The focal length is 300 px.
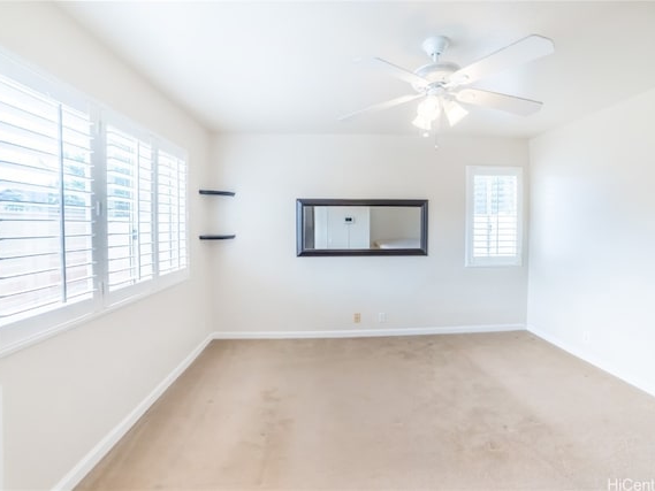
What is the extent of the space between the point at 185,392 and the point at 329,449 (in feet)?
4.48

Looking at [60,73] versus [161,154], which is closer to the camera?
[60,73]

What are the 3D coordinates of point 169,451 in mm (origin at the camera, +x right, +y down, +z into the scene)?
(-969, 1270, 1860)

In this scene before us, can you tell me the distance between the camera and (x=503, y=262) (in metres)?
3.80

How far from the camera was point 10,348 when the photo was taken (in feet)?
4.18

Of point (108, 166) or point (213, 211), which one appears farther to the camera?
point (213, 211)

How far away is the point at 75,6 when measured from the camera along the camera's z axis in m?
1.52

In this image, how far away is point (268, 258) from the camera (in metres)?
3.66

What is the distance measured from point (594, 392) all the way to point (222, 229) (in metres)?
3.94

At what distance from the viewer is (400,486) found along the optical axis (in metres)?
1.58

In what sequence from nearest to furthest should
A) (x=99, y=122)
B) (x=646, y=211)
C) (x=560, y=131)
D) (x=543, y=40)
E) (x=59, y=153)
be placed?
1. (x=543, y=40)
2. (x=59, y=153)
3. (x=99, y=122)
4. (x=646, y=211)
5. (x=560, y=131)

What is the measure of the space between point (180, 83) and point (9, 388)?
2133 mm

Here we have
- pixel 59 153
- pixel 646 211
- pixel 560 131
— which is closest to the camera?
pixel 59 153

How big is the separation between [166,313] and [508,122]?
3833 mm

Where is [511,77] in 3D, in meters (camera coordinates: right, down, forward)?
(1.33, -1.21, 2.13)

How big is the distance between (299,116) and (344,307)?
2257 millimetres

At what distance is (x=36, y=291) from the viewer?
1.38 metres

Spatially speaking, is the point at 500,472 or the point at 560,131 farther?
the point at 560,131

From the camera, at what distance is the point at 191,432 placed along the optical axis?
6.62ft

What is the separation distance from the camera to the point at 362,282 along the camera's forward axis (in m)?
3.73

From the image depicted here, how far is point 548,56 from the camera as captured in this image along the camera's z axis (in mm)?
1885

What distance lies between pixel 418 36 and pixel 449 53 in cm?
31

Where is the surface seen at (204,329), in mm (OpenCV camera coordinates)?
(-1405, 963, 3449)
